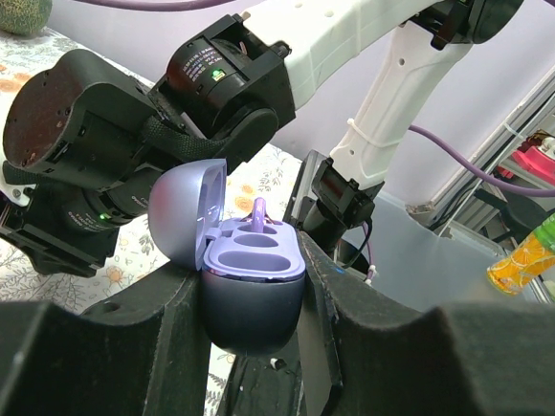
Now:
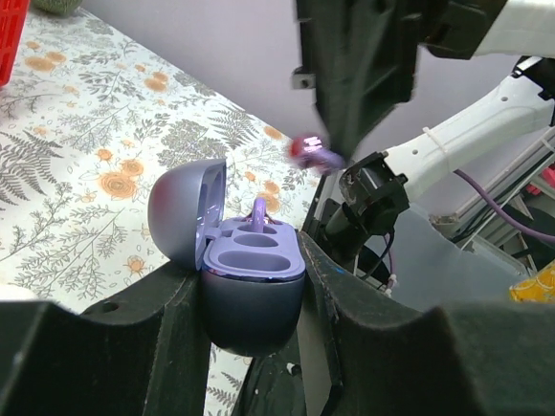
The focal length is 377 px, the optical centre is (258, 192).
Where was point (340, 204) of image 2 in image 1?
[315, 201]
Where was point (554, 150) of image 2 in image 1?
[516, 133]
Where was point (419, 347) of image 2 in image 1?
on the gripper
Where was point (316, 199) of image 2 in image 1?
[293, 198]
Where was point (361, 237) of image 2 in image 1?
[338, 231]
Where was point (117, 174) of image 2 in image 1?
hidden
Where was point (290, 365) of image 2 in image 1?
[273, 360]
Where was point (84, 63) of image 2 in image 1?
hidden
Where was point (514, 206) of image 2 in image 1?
[488, 190]
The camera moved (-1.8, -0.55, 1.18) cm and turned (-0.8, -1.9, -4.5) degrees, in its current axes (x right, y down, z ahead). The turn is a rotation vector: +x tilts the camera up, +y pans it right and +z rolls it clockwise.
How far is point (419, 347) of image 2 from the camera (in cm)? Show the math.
In image 1: it moves with the camera, so can't triangulate
Depth: about 4.1 cm
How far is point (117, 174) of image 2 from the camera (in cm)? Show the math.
In image 1: hidden, so can't triangulate
Depth: about 47.4 cm
